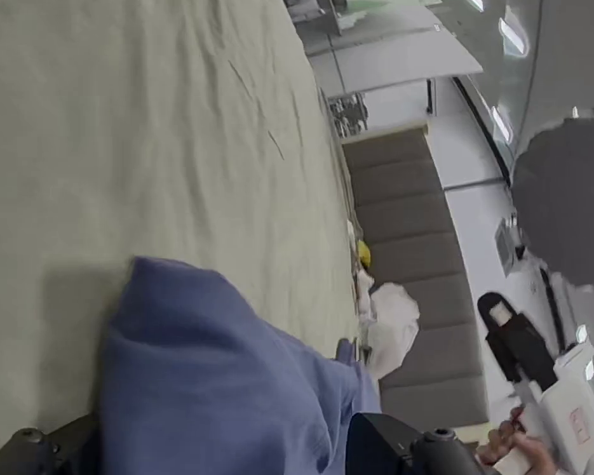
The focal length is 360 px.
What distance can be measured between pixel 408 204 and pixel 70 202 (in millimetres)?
1261

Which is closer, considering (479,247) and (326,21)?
(326,21)

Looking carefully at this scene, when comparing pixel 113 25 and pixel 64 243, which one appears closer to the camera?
pixel 64 243

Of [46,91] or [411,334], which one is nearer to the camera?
[46,91]

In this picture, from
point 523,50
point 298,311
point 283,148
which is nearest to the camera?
point 298,311

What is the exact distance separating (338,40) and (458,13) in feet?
17.61

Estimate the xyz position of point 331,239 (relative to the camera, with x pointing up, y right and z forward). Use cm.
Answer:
(-0.4, 6.2, 65.0)

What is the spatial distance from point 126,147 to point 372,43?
3.76 meters

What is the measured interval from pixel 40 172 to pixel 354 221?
114.6 cm

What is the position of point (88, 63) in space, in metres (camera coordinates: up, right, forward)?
(0.066, -0.074, 0.108)

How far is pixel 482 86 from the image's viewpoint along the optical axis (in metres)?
7.80

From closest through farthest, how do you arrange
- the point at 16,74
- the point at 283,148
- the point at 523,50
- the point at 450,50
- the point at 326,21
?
the point at 16,74 < the point at 283,148 < the point at 450,50 < the point at 326,21 < the point at 523,50

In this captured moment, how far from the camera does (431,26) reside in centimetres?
318.9

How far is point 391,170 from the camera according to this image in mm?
1338

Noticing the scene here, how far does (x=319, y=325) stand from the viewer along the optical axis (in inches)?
16.48

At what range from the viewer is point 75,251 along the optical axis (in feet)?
0.31

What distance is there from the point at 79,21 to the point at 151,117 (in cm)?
5.4

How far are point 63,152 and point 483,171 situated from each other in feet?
26.94

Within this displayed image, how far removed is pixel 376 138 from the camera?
1.43m

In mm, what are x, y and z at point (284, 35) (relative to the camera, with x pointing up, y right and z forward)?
(417, -14, 675)

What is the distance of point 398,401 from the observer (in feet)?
3.20

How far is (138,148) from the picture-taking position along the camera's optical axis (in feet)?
0.44

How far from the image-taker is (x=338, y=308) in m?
0.60
